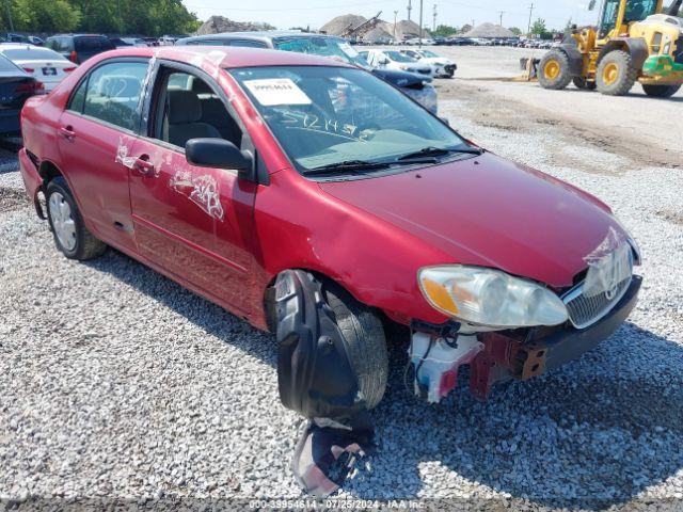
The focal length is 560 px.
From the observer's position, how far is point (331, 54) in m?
9.02

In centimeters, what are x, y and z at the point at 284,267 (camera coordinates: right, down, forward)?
(-26, 5, 256)

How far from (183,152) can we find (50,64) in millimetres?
7940

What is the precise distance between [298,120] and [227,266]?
860 mm

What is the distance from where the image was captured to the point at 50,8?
49.7 m

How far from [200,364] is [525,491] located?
1.76 meters

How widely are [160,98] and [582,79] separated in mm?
19121

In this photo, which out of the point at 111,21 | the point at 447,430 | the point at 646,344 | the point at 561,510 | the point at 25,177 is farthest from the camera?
the point at 111,21

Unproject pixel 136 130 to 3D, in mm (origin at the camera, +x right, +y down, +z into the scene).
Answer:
(-1248, -761, 3377)

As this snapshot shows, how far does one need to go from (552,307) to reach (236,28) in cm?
7030

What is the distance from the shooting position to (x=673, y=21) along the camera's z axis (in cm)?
1577

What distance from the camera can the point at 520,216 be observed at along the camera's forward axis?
258 centimetres

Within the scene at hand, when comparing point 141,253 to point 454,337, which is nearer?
point 454,337

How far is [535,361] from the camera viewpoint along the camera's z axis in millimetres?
2227

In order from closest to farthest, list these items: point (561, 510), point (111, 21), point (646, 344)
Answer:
point (561, 510), point (646, 344), point (111, 21)

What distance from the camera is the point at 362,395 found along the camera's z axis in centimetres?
235

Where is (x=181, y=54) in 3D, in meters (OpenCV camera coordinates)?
(-0.94, -1.19, 3.28)

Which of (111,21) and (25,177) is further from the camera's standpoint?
(111,21)

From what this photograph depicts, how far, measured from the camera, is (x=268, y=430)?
2.58 m

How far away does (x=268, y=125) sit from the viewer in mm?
2783

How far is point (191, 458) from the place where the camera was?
241 centimetres

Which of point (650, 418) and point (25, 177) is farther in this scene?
point (25, 177)

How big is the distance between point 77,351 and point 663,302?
3808mm
